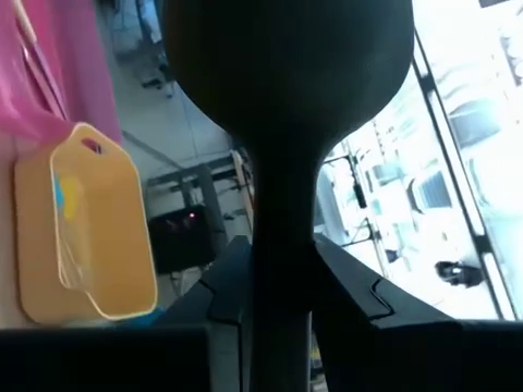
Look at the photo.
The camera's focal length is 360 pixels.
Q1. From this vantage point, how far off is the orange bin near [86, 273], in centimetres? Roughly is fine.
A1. Approximately 43 cm.

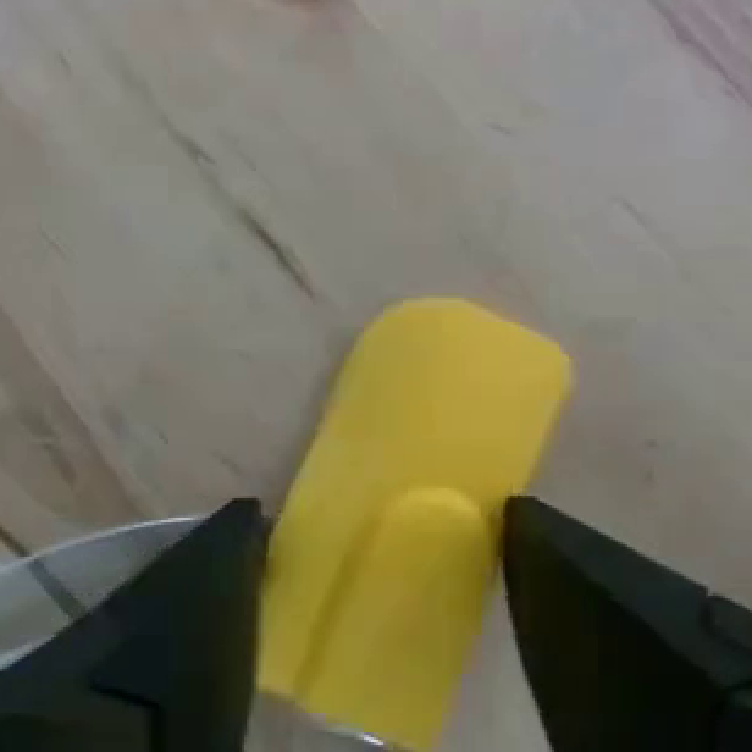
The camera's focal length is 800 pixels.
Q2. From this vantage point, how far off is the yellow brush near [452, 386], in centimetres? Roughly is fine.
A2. Approximately 9 cm.

